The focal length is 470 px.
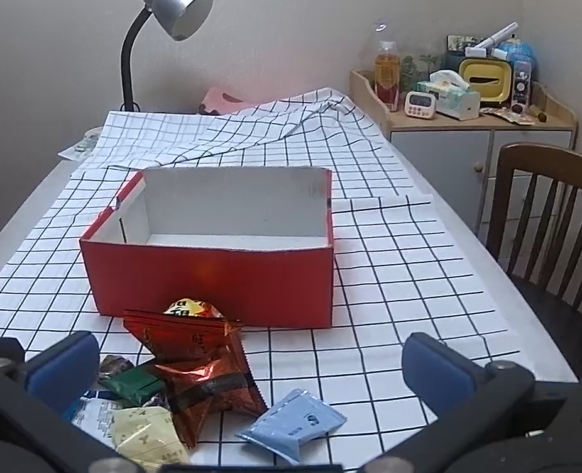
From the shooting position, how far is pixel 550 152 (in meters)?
0.970

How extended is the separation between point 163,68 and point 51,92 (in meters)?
0.362

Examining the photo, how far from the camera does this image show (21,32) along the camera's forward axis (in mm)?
1145

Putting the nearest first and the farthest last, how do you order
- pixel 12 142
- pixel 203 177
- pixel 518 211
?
pixel 203 177 → pixel 518 211 → pixel 12 142

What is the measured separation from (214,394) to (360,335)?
20.0 centimetres

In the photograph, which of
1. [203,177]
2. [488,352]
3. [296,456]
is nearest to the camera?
[296,456]

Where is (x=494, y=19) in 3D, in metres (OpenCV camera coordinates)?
(0.679, -0.699, 1.309)

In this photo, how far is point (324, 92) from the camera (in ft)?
3.891

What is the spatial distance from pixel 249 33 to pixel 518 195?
871 millimetres

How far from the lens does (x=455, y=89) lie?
113.3 centimetres

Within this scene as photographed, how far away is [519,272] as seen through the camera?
3.867 ft

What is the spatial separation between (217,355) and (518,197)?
3.219 feet

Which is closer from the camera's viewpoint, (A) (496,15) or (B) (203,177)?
(B) (203,177)

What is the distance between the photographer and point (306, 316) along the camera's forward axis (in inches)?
20.35

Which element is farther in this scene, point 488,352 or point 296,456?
point 488,352

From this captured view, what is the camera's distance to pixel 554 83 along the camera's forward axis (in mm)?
1235

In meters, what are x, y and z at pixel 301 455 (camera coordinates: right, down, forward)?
(0.012, 0.190, 0.378)

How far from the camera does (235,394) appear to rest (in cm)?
39.3

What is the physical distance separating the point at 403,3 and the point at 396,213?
853 millimetres

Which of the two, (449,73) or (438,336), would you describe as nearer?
(438,336)

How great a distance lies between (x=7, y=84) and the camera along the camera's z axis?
3.972ft

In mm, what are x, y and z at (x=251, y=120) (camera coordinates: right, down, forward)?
(-98, -293, 1159)

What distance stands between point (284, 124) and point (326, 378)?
781 millimetres
